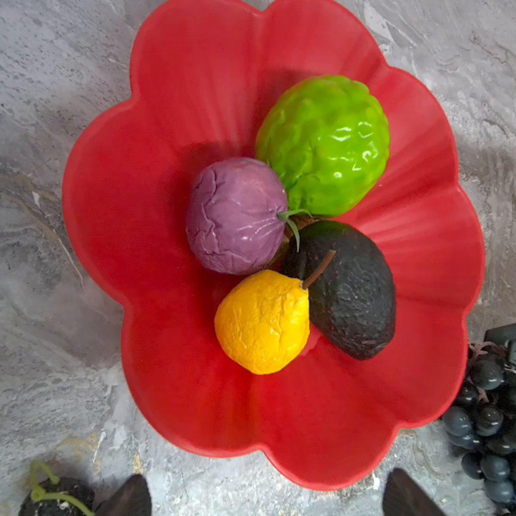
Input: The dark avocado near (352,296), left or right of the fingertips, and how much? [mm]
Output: right by 49 mm
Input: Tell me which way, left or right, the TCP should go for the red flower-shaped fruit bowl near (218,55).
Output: left
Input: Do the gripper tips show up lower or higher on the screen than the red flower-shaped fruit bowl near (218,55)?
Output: lower
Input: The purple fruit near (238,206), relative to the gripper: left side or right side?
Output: left
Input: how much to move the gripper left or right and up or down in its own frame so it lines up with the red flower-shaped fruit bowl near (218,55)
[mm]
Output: left by 23 mm, up by 119 mm
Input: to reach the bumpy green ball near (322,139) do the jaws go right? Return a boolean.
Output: true
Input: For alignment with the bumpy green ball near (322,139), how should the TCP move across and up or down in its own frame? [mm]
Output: right by 31 mm, up by 82 mm
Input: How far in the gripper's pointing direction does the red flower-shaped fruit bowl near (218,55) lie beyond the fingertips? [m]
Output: ~0.153 m
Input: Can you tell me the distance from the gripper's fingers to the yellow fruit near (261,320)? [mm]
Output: ~82 mm
